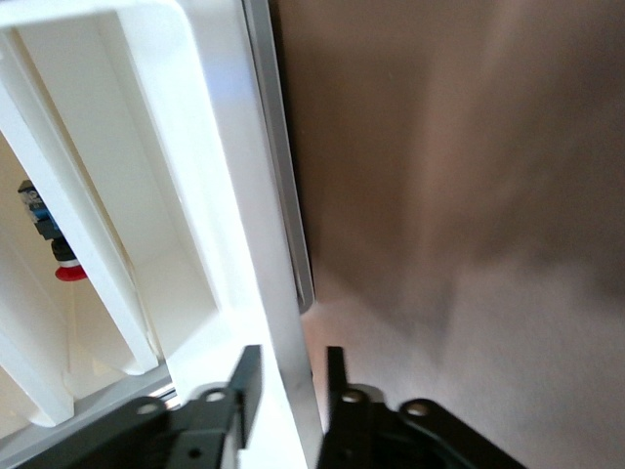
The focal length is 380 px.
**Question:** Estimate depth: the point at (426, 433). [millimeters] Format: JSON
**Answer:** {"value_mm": 99}

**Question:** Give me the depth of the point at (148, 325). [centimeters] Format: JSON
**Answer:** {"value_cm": 35}

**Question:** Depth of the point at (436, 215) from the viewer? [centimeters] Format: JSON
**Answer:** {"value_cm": 18}

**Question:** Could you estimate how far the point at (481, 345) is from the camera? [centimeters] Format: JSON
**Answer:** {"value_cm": 18}

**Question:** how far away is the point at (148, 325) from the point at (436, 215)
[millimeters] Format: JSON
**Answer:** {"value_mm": 284}

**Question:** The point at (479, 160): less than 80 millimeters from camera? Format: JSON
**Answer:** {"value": false}

